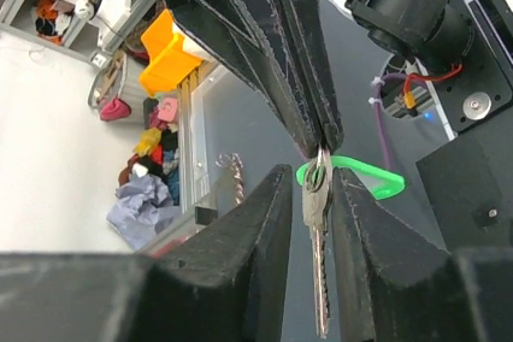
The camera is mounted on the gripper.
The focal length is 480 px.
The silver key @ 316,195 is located 7 millimetres from the end effector's fingertips.
